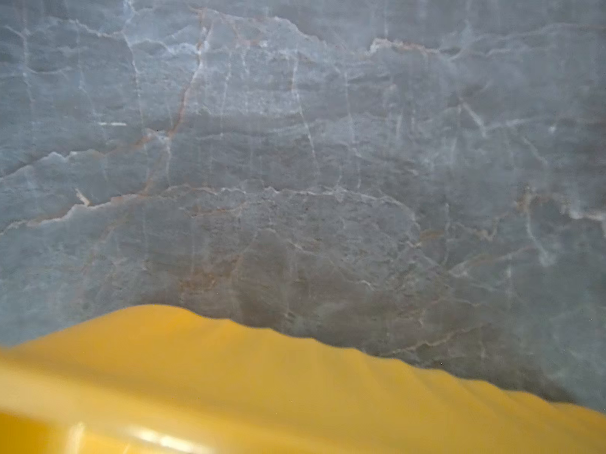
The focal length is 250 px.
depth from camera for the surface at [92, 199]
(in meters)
Approximately 0.099 m
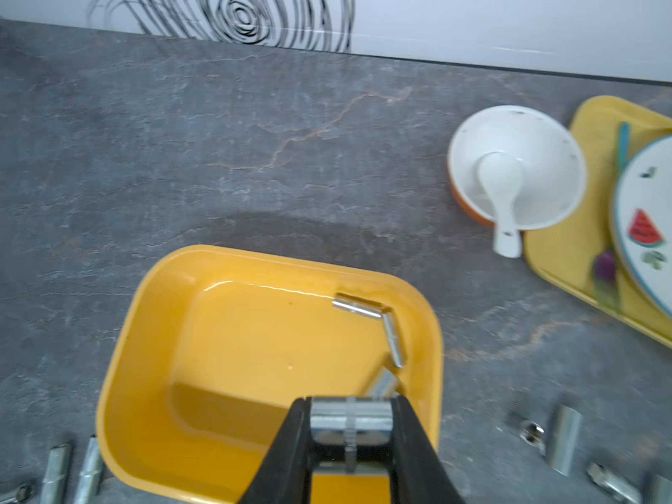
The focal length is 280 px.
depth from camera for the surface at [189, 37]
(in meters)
Approximately 0.417 m
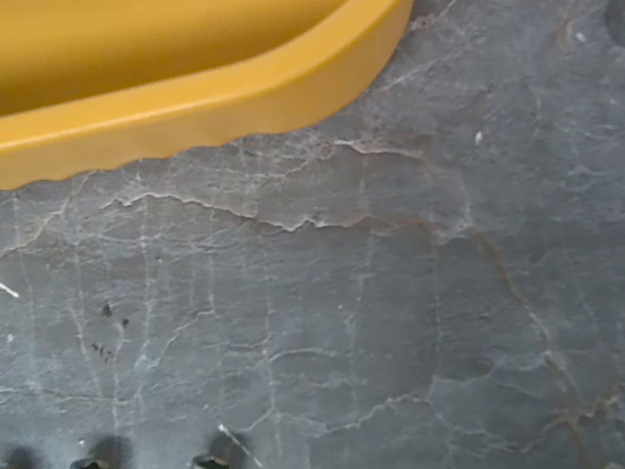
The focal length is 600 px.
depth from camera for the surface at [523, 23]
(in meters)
Approximately 0.159 m
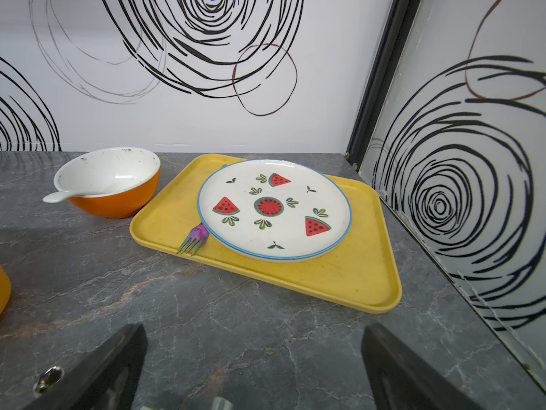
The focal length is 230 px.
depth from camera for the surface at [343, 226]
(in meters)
Approximately 0.294 m
